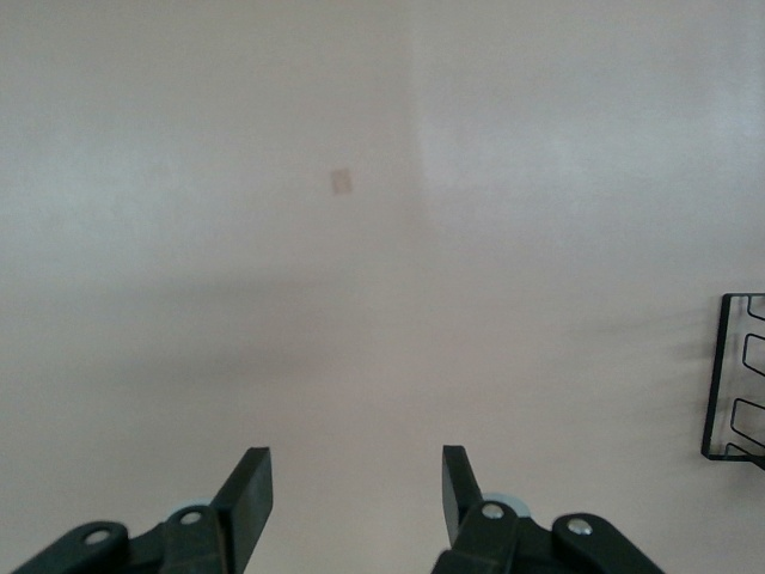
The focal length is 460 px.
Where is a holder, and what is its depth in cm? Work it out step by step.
Pixel: (733, 383)
Opposite edges: (732, 293), (732, 460)
Span in pixels = 460 - 293 = 167 px
Real span ~ 22.7 cm
Distance = focal length * real span / span in pixels = 460 * 22.7 / 167 = 62.5 cm
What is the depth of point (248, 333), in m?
0.600
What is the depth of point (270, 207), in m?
0.573
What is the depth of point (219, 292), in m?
0.592
